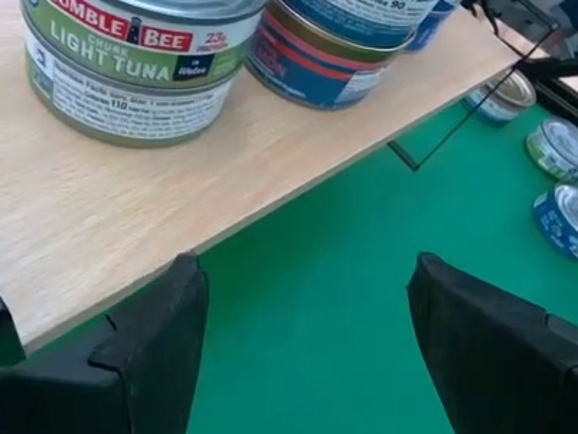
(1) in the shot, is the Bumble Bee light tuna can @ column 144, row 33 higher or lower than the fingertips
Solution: higher
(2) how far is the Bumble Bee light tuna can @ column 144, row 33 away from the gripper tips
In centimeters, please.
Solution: 7.3 centimeters
